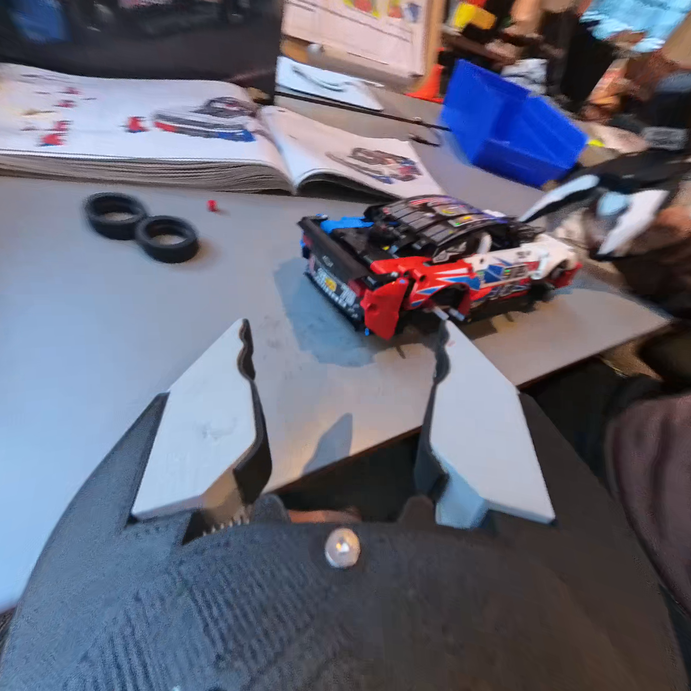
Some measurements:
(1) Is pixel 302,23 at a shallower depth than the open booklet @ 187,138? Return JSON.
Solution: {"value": false}
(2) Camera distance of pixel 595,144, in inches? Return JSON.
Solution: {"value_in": 26.6}
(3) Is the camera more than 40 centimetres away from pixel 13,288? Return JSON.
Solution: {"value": false}
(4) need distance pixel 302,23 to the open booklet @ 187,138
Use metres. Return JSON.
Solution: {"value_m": 0.315}
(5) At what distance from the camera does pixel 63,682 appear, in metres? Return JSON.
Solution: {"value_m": 0.038}
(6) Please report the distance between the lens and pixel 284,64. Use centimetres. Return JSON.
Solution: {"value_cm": 57.7}
